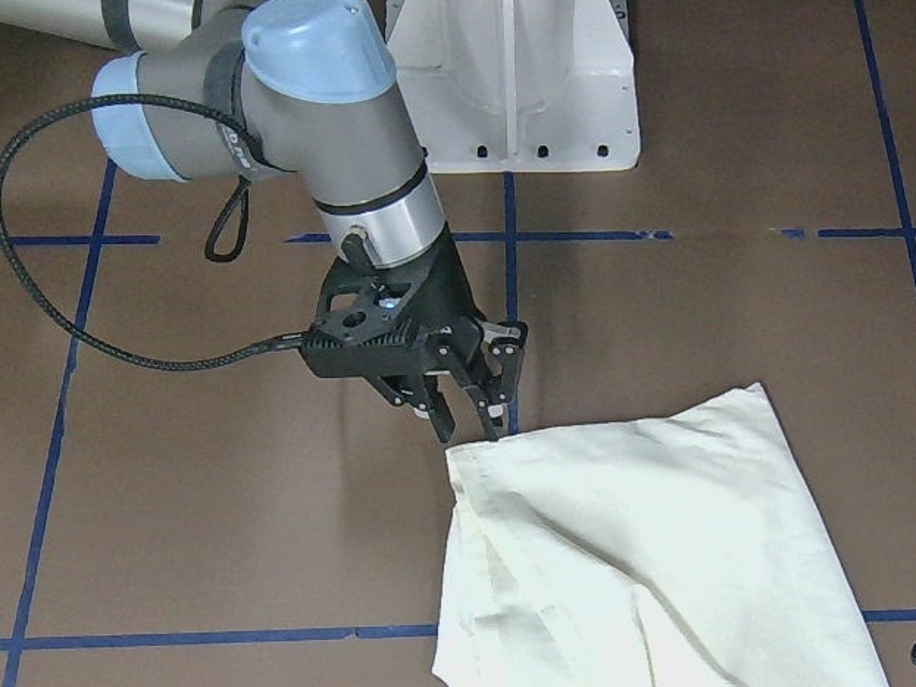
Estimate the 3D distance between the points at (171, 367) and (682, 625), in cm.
51.6
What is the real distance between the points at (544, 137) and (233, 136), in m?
0.484
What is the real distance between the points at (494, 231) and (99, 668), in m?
0.535
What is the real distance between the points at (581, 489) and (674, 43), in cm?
55.7
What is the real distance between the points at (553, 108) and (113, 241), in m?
0.451
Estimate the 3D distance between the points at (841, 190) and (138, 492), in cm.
73.7
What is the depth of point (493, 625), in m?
0.819
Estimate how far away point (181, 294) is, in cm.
95.3
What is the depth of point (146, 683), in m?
0.803
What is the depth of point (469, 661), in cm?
81.2
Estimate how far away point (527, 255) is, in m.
0.990
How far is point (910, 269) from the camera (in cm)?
100.8
